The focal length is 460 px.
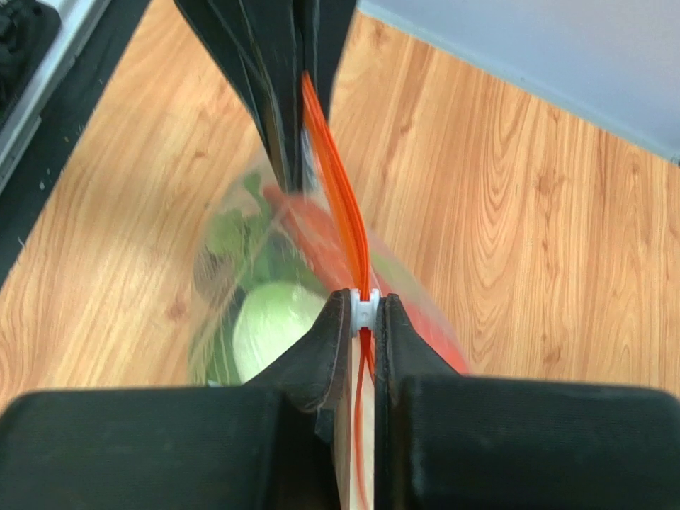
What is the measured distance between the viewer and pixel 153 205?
0.370 meters

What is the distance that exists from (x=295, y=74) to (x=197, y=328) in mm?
271

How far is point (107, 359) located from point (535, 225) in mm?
411

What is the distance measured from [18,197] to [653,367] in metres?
0.613

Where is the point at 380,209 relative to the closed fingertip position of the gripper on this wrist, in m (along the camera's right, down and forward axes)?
(0.032, -0.059, 0.275)

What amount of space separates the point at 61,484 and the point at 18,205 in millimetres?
393

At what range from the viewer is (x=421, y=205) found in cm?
43.7

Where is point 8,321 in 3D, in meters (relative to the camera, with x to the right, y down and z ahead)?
(-0.230, 0.046, 0.325)

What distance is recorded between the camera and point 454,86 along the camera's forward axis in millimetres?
483

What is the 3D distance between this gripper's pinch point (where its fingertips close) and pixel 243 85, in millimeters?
83

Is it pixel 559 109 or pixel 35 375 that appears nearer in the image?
pixel 35 375

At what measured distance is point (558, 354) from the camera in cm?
44.1

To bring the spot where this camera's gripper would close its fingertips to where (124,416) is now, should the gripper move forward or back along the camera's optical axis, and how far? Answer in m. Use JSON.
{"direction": "back", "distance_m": 0.116}

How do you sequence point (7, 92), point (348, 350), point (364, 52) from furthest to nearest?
1. point (364, 52)
2. point (7, 92)
3. point (348, 350)

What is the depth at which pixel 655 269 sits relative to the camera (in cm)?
50.4

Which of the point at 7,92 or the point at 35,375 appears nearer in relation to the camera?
the point at 35,375

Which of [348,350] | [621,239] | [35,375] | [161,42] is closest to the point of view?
[348,350]

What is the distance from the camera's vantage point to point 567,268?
1.539 ft

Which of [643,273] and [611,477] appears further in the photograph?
[643,273]

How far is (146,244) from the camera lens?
0.362 metres

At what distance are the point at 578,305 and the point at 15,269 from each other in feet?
1.633

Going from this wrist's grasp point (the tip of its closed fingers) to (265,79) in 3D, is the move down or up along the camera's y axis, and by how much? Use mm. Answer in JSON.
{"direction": "up", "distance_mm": 66}

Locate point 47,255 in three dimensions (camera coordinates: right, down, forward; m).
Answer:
(-0.213, 0.000, 0.341)

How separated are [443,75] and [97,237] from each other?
36.9 cm

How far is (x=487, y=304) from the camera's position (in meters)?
0.432

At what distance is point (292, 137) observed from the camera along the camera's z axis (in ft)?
0.463

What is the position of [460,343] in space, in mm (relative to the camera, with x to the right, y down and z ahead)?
(111, 82, 415)
